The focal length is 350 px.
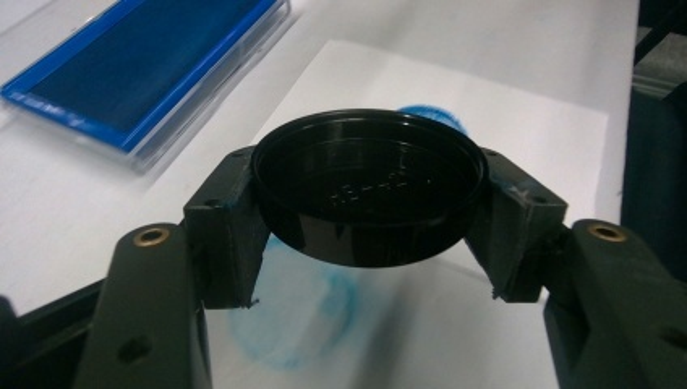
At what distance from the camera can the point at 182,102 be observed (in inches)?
6.52

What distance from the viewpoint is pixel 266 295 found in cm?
12.9

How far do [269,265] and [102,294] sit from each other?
0.080 meters

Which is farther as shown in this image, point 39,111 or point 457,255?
point 39,111

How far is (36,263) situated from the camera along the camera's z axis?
13.8 centimetres

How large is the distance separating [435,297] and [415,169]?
0.057 metres

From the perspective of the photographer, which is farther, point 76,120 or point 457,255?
point 76,120

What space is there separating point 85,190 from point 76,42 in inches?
3.49

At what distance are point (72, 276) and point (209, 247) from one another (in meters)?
0.101

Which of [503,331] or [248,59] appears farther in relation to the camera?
[248,59]

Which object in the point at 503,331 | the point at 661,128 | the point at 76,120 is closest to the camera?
the point at 503,331

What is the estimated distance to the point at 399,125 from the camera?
94 millimetres

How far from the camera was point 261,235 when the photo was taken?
0.091 meters

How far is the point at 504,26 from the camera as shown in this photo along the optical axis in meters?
0.207

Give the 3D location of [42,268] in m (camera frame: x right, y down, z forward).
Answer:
(-0.118, 0.029, 0.137)

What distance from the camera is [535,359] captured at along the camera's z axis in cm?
11.5

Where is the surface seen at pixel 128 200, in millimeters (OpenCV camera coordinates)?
(-93, 3, 152)

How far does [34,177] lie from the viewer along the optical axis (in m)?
0.161

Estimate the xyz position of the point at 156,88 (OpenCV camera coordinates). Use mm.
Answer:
(-90, -51, 168)

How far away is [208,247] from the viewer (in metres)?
0.073

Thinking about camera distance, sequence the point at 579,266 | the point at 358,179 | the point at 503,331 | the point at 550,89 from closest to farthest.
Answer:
1. the point at 579,266
2. the point at 358,179
3. the point at 503,331
4. the point at 550,89

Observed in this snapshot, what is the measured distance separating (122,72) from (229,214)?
0.153 metres

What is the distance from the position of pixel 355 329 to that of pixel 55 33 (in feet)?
0.840
